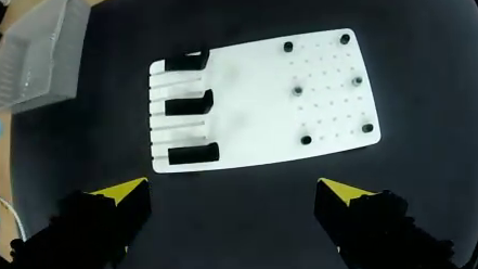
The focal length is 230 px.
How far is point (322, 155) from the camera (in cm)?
26.0
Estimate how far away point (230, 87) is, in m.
0.293
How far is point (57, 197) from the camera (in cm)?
30.2
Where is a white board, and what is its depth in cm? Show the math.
Pixel: (258, 120)
Edges: (250, 43), (269, 163)
Apparent size = √((269 - 250)² + (163 - 43)²) = 121 px
True size ≈ 15.8 cm
Distance from the camera = focal length · true size / apparent size = 230 · 15.8 / 121 = 30.0 cm
